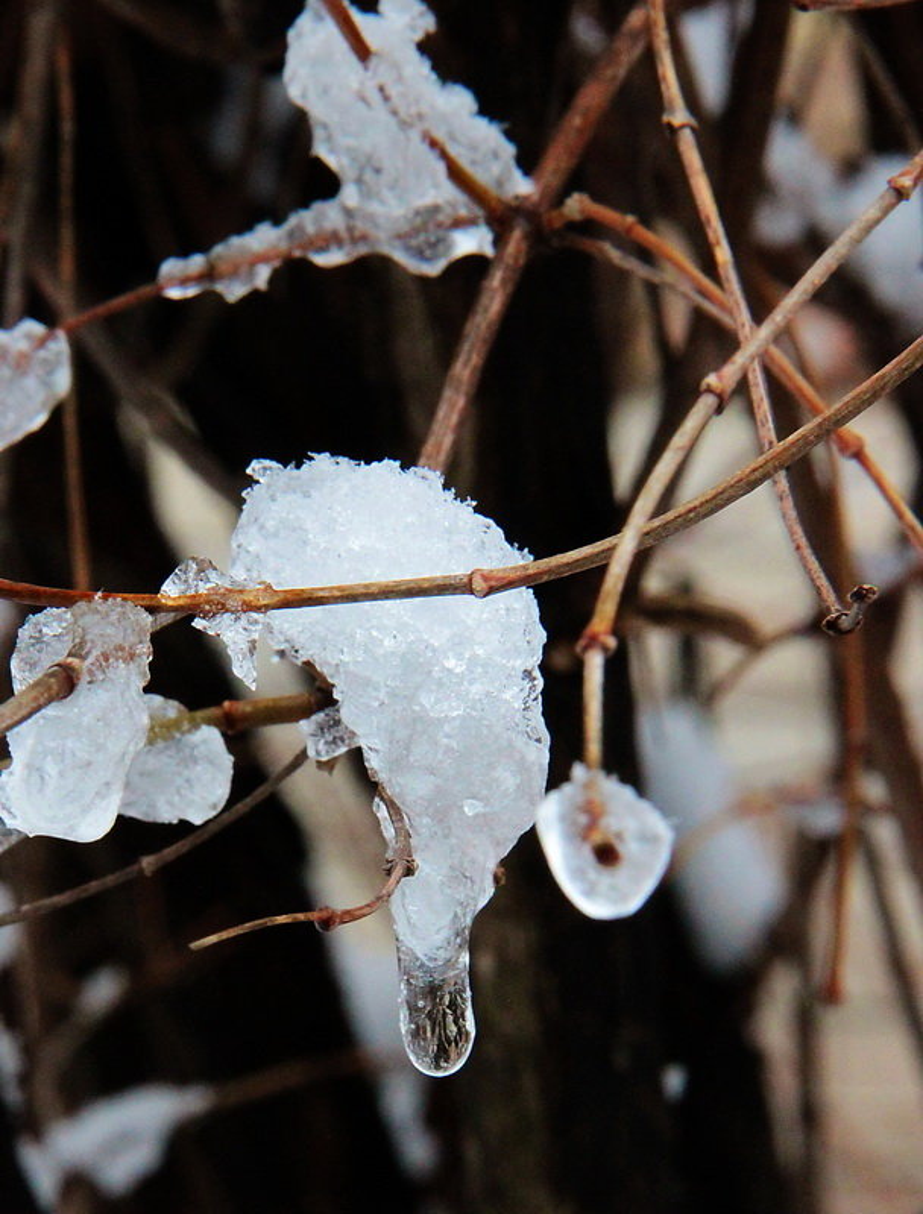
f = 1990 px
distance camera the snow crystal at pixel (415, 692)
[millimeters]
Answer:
253 millimeters
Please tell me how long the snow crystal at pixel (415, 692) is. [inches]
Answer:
3.1 inches
